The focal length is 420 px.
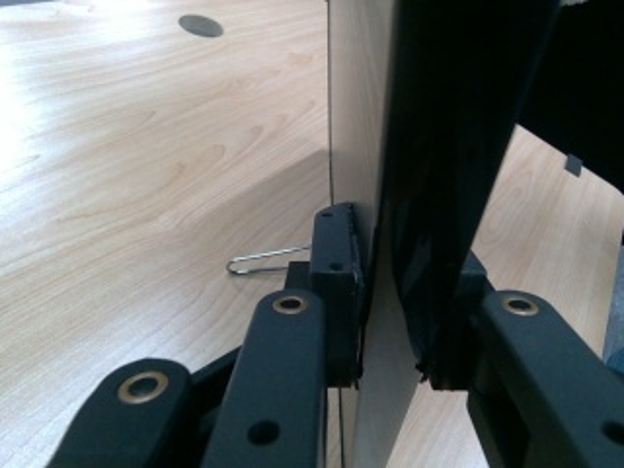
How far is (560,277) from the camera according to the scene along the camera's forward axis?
1.234 feet

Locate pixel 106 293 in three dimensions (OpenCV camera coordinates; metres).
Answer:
(-0.119, 0.034, 0.251)

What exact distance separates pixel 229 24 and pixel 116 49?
15.0 cm

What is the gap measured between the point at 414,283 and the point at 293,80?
1.416 feet

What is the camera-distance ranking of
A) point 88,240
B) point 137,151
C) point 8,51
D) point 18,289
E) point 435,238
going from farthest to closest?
point 8,51
point 137,151
point 88,240
point 18,289
point 435,238

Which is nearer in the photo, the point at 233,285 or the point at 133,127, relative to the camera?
the point at 233,285

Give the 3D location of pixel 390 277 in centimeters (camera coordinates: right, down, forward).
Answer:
(1.3, 0.7, 7.1)

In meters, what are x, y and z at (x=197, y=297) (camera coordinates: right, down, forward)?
(-0.070, 0.039, 0.266)

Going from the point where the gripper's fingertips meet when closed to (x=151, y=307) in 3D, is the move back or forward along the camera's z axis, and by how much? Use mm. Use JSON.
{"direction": "forward", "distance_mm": 143}

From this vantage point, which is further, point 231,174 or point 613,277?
point 613,277

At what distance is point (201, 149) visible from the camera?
0.35 meters

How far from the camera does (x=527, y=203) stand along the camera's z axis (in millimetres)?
440

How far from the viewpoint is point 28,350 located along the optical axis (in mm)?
222

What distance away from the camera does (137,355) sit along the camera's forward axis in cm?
23.4

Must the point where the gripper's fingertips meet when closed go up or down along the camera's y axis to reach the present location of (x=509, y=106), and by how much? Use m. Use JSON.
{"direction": "up", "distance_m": 0.017}

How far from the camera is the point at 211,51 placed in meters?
0.45

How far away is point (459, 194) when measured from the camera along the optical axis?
57mm

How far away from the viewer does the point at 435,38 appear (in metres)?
0.05

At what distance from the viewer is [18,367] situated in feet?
0.71

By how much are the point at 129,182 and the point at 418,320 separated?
0.28 m

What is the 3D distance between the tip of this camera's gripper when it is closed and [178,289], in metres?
0.19

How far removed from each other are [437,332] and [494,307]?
1.1cm

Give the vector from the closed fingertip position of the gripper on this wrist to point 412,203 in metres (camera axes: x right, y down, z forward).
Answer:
(-0.002, -0.006, -0.050)

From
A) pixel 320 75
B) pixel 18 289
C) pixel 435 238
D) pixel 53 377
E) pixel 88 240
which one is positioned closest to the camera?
pixel 435 238

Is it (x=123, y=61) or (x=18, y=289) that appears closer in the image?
(x=18, y=289)

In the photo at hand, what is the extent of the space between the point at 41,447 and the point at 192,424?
183mm

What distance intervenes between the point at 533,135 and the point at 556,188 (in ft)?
0.35
